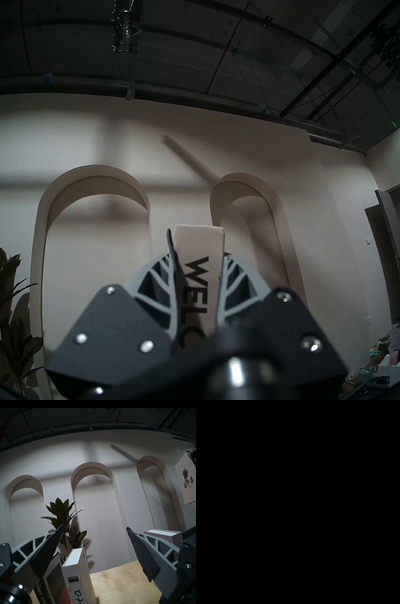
pixel (129, 465) z distance from camera (feet) = 6.0
depth at pixel (191, 510) (feet) = 5.8
pixel (191, 510) ↔ pixel (129, 465) distance (feet) = 5.5
more distant: pixel (104, 423) or pixel (126, 421) = pixel (126, 421)
estimated depth of pixel (92, 590) (feet) = 1.1
